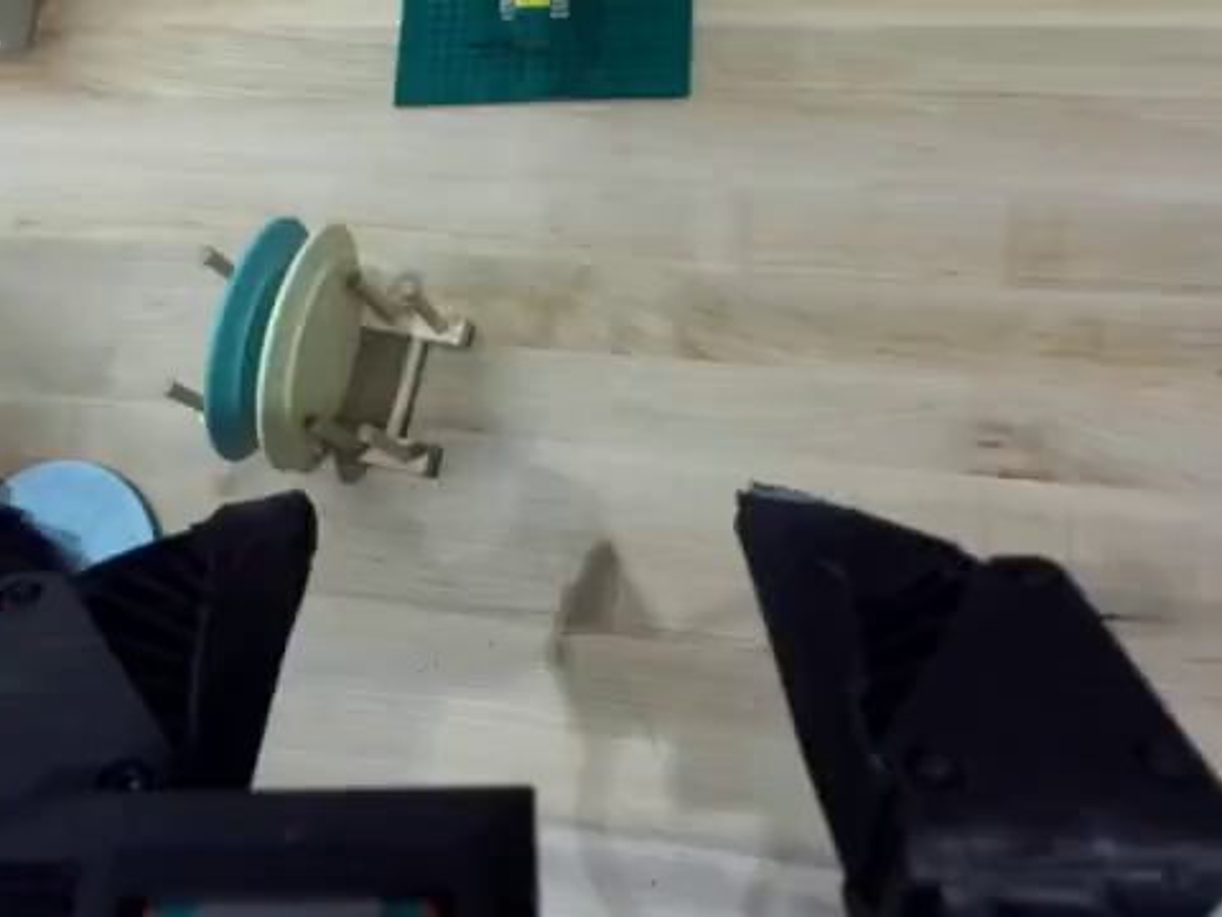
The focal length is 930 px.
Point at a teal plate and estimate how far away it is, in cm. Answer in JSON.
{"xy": [281, 240], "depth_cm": 40.1}
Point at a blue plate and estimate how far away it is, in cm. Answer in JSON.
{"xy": [82, 505], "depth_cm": 50.0}
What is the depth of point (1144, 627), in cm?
40.3
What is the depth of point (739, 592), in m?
0.436
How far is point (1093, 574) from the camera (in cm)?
41.1
